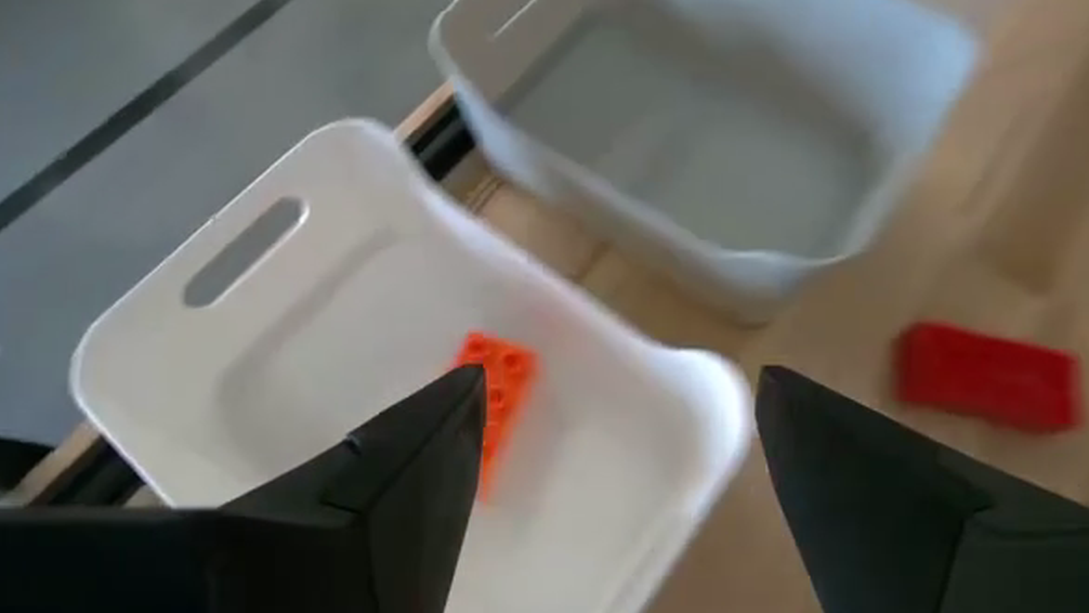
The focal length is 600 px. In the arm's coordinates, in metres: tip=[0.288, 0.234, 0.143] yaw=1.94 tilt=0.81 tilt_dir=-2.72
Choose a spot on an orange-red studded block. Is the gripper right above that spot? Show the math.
Orange-red studded block: pixel (508, 361)
Going straight down, the gripper lands at: (623, 504)
Error right in the picture ~ -0.047 m
Error up in the picture ~ 0.056 m
Picture right, in the arm's axes = (cos(yaw), sin(yaw)) = (cos(1.94), sin(1.94)) = (-0.361, 0.933)
Picture up, in the arm's axes = (-sin(yaw), cos(yaw)) = (-0.933, -0.361)
Move = error right * picture right + error up * picture up = -0.047 * (-0.361, 0.933) + 0.056 * (-0.933, -0.361) = (-0.035, -0.064) m
New position = tip + move = (0.288, 0.234) + (-0.035, -0.064) = (0.253, 0.170) m
Distance to move = sqrt((-0.035)**2 + (-0.064)**2) = 0.073 m
Lined up (within 0.02 m)? 0.073 >= 0.02, so no
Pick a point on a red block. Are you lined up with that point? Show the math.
Red block: pixel (1000, 379)
Going straight down, the gripper lands at: (623, 504)
Error right in the picture ~ 0.154 m
Error up in the picture ~ 0.044 m
Picture right, in the arm's axes = (cos(yaw), sin(yaw)) = (cos(1.94), sin(1.94)) = (-0.361, 0.933)
Picture up, in the arm's axes = (-sin(yaw), cos(yaw)) = (-0.933, -0.361)
Move = error right * picture right + error up * picture up = 0.154 * (-0.361, 0.933) + 0.044 * (-0.933, -0.361) = (-0.097, 0.128) m
New position = tip + move = (0.288, 0.234) + (-0.097, 0.128) = (0.191, 0.362) m
Distance to move = sqrt((-0.097)**2 + 0.128**2) = 0.161 m
Lined up (within 0.02 m)? 0.161 >= 0.02, so no
